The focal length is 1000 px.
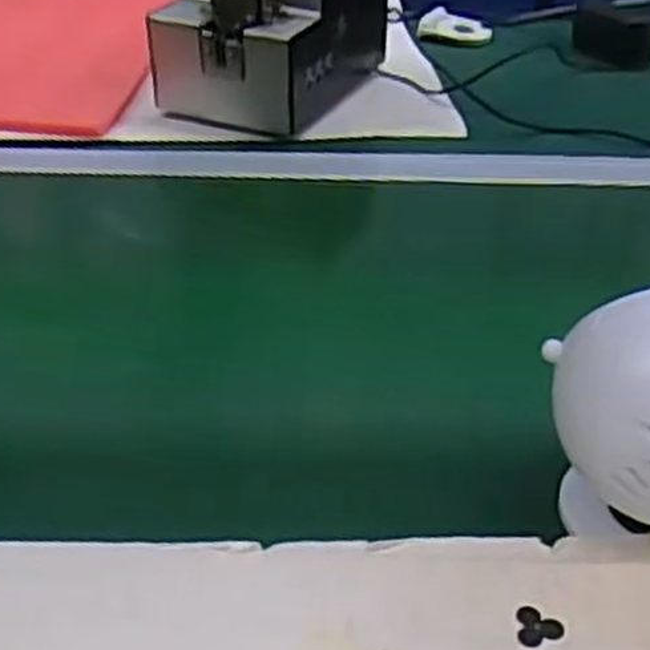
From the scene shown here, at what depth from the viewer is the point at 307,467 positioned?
1.299 metres

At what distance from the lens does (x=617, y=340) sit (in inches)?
15.21

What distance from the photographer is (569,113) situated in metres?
0.821

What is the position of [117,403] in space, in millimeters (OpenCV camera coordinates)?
(-263, 100, 1256)

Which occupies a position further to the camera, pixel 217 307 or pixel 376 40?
pixel 217 307

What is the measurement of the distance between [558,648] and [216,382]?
94.2cm

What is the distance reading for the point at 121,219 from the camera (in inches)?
48.19

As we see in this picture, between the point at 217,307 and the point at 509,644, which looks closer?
the point at 509,644

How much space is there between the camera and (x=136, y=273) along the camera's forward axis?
49.06 inches

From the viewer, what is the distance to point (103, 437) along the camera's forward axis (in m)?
1.250

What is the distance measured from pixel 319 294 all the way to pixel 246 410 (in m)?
0.178

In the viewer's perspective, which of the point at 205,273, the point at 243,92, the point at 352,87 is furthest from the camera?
the point at 205,273

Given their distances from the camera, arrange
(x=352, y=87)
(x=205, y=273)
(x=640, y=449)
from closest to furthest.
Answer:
(x=640, y=449) < (x=352, y=87) < (x=205, y=273)

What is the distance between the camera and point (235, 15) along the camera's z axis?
2.505ft

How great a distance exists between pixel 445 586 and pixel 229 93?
485 millimetres

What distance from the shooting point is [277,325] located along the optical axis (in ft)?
4.247

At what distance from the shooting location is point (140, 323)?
1.258 m

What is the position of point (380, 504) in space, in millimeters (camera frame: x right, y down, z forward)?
(73, 235, 1290)

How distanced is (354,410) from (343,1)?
2.033 ft

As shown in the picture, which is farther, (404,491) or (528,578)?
(404,491)

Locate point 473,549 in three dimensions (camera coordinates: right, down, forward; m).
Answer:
(0.063, 0.095, 0.418)

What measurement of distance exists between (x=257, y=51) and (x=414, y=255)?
1.872ft

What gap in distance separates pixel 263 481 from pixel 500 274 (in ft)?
1.332
